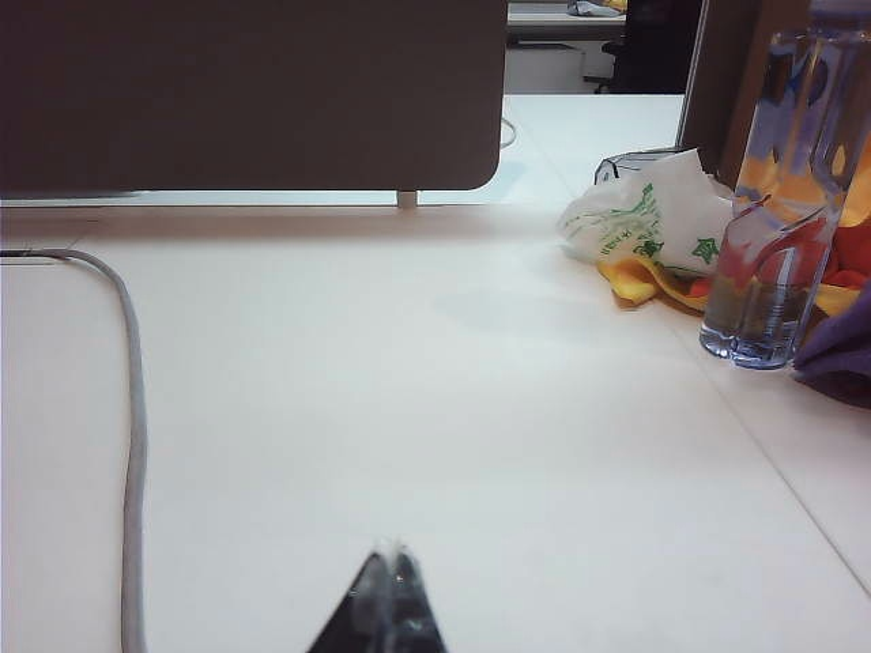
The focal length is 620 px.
Does the plastic bottle located at (809,129) lie on the left-hand or right-hand side of the gripper? Answer: Right, no doubt.
In the approach direction, what's the distance between the fingertips and the plastic bottle located at (809,129)? Round it. Answer: Roughly 0.27 m ahead of the tips.
In the gripper's camera frame: up or down to point at the plastic bottle located at (809,129)? Answer: The gripper should go up.
